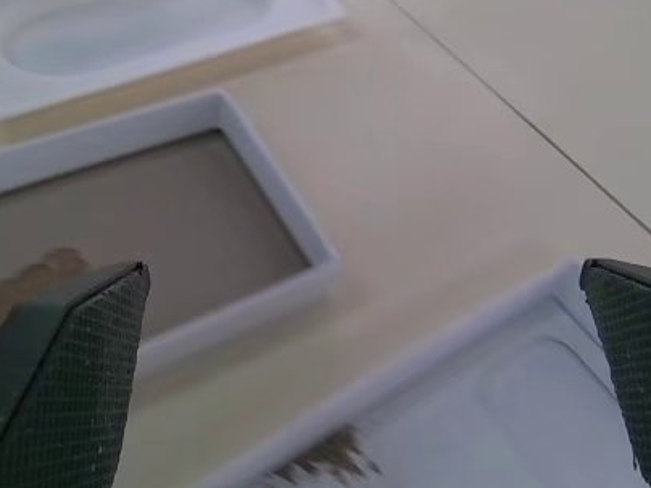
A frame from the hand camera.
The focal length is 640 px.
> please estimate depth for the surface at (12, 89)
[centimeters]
27.2 cm
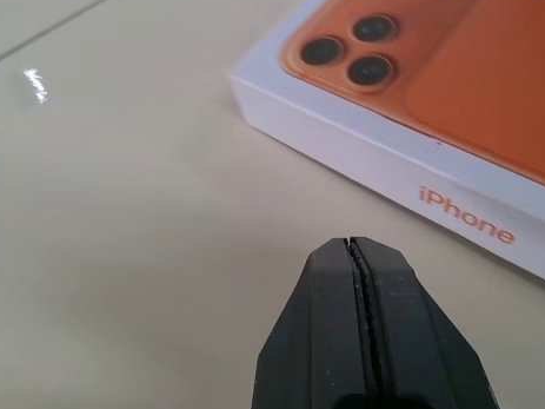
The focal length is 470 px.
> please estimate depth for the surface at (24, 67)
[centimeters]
20.8 cm
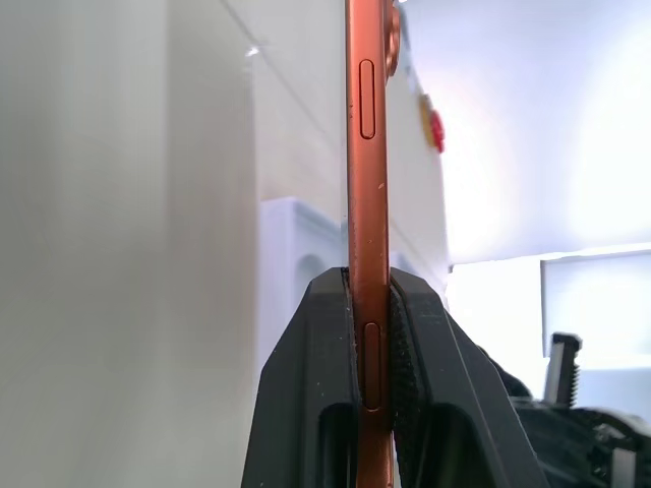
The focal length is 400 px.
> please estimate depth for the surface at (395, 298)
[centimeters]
7.7 cm
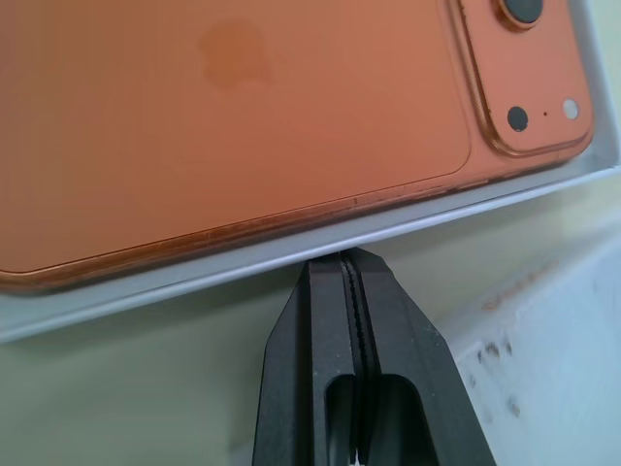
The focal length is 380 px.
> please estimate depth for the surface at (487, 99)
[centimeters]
10.2 cm
